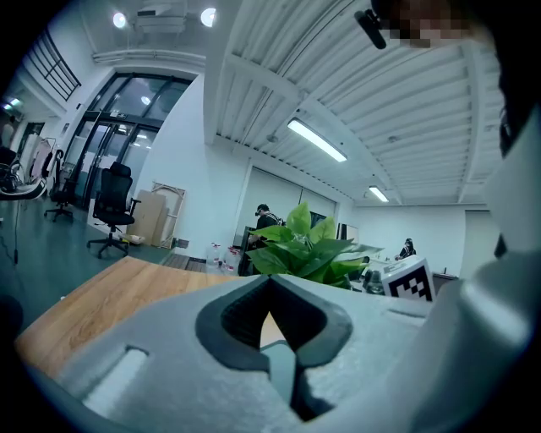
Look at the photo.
Compute the norm of the vector from the point at 387,189 to the point at 248,207.
1. 3.99 m 2. 2.16 m
1.
Need depth of the point at 293,157 from the camera.
1. 1.59 m 2. 2.99 m
2.
How far from the point at 295,156 is the point at 385,156?
1. 3.21 m 2. 1.95 m
2.
From the camera, how far is the point at 370,201?
1. 2.11 m 2. 4.18 m 3. 16.43 m 4. 8.29 m
2.
If you measured straight from the point at 370,201 to the point at 230,182 with a ruler, what would you get?
1. 10.73 m 2. 23.16 m 3. 2.30 m 4. 4.97 m
4.
